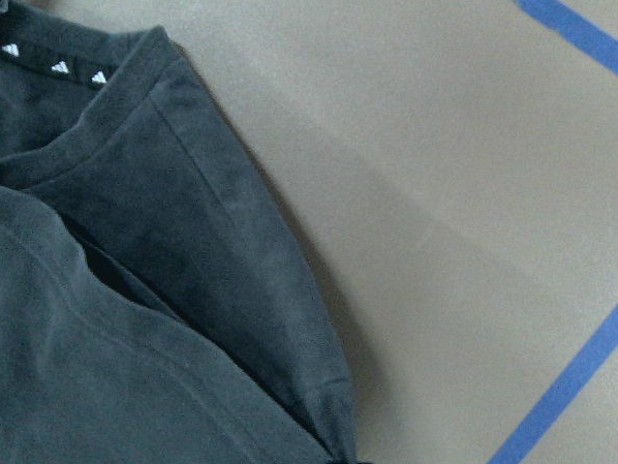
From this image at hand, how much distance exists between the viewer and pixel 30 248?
7.98 inches

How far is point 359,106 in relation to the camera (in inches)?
7.50

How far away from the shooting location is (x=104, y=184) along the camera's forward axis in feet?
0.670

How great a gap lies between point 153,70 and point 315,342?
5.04 inches

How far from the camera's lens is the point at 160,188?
201 mm

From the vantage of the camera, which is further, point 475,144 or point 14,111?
point 14,111

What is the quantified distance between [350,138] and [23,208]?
14.0 cm

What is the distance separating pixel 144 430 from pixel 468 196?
0.161 meters

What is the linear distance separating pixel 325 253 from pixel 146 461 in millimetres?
112

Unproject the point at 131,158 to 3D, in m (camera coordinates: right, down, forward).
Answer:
(-0.075, -0.031, 0.202)

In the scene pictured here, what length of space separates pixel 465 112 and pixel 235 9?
0.101 m

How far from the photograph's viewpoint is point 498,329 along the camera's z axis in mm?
191

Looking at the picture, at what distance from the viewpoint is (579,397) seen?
189 millimetres

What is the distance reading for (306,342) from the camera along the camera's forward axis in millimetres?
181

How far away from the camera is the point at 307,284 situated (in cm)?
18.4

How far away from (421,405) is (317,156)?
11.1 cm

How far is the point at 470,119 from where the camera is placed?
18.6cm

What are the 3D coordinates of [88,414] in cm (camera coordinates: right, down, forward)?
(-9.3, 7.7, 20.1)

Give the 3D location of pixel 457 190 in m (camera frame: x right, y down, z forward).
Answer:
(0.058, -0.016, 0.188)
